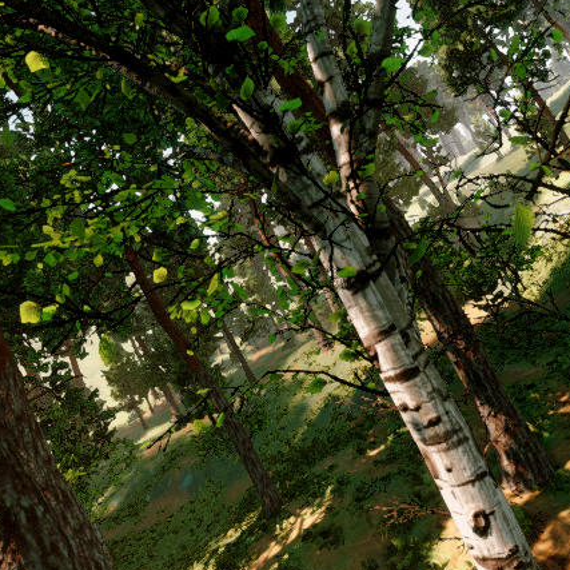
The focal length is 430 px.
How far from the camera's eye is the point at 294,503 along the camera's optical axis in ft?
53.1

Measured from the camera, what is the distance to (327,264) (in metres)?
4.36

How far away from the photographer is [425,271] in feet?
34.4

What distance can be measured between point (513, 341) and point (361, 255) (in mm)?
18213

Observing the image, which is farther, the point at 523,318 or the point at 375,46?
the point at 523,318

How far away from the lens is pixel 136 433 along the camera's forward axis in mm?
57014

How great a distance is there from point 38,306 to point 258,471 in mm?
15497

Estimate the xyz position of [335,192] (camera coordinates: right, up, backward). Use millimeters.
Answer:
(535, 968, -4274)

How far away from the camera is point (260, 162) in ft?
11.8

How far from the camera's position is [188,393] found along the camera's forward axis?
33126 mm

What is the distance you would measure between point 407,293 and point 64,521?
13058 mm

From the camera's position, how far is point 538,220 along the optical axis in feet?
101

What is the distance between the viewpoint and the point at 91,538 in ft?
44.3

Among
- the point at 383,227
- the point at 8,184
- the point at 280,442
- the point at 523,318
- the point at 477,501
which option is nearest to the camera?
the point at 477,501

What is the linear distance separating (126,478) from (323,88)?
39428mm

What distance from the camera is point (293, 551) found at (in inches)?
516

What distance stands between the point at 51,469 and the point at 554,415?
1464 cm

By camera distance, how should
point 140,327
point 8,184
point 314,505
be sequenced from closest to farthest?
point 8,184
point 314,505
point 140,327

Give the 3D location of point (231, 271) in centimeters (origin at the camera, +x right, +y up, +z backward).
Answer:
(-70, 22, -586)

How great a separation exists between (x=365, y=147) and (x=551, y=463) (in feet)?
33.3

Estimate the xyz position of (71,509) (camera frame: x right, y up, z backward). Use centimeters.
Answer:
(-597, -620, -1343)

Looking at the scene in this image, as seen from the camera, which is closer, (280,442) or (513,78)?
(513,78)

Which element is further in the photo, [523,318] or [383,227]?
[523,318]
